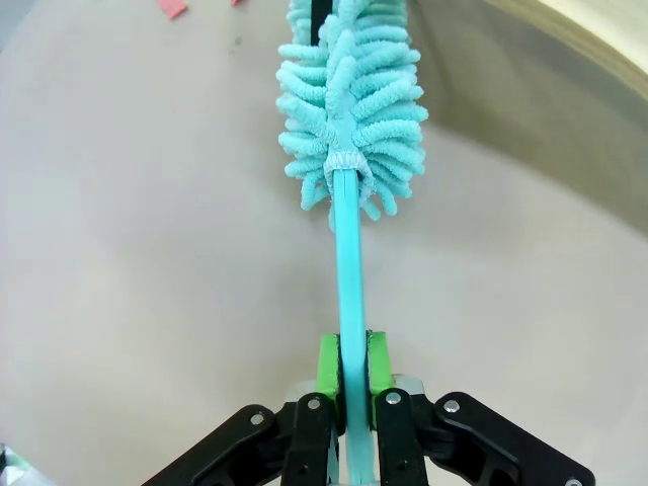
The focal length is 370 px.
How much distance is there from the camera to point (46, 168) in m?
0.246

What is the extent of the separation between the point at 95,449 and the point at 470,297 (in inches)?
12.66

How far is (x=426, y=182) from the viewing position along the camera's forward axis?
0.258 metres

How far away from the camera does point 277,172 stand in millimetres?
254

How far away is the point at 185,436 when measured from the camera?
0.764ft

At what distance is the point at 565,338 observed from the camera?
0.825 ft

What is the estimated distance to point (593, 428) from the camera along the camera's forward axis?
0.245m

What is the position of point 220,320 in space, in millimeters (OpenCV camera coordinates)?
(-74, 48, 242)

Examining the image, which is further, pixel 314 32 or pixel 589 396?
pixel 589 396

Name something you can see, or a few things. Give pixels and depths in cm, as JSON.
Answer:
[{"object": "duster", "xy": [349, 112], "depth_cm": 14.3}]

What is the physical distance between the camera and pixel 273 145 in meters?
0.256

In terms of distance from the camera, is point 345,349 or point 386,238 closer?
point 345,349

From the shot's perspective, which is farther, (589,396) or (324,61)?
(589,396)

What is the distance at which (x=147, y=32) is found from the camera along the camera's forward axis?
262 mm

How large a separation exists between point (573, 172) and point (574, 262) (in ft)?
0.260

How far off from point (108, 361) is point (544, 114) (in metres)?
0.412

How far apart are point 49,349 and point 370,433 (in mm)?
269

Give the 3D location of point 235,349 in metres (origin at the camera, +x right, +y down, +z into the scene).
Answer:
(-0.063, 0.069, 0.241)
